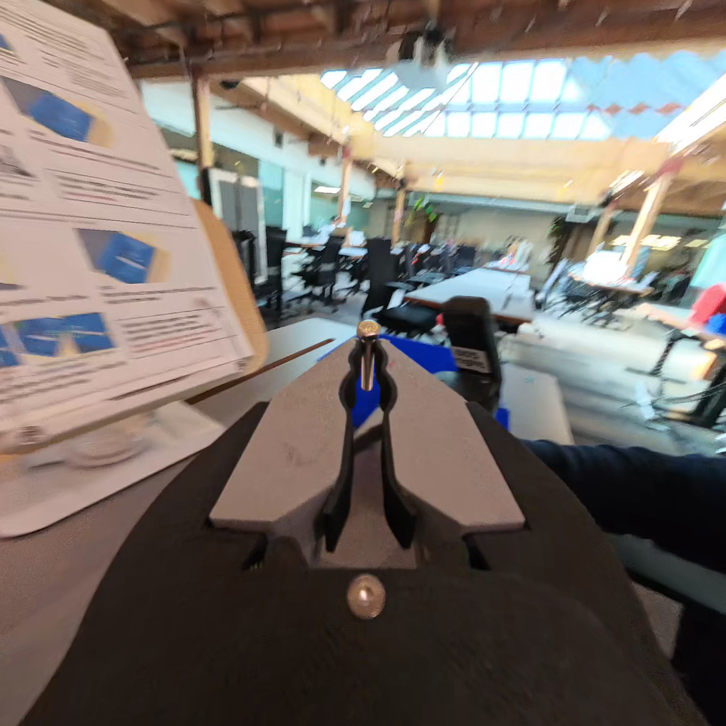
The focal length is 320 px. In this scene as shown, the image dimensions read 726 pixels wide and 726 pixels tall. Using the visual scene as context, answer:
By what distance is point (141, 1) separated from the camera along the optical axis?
394.9 cm

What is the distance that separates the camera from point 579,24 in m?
3.06

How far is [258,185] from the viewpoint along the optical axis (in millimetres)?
1005

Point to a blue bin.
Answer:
[417, 356]

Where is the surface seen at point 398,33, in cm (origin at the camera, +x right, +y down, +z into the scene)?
(38.8, -345.9, 351.1)

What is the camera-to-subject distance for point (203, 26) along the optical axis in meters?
4.33

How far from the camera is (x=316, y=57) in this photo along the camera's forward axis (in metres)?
3.99

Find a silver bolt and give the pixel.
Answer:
(367, 361)

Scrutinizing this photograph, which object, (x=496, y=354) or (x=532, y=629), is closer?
(x=532, y=629)

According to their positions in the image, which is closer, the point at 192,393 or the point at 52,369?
the point at 52,369

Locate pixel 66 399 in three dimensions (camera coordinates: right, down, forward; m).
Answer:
(-0.241, 0.031, 0.268)

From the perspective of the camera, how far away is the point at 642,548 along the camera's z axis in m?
0.42

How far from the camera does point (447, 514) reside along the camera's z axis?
0.06 meters

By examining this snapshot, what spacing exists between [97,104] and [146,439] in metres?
0.38

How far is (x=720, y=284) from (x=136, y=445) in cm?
367.9

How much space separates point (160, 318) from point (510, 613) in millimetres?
394

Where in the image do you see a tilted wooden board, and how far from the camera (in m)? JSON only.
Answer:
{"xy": [238, 295], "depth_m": 0.445}

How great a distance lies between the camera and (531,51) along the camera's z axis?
3.28 m

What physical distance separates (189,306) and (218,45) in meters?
6.01

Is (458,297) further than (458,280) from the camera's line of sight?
No
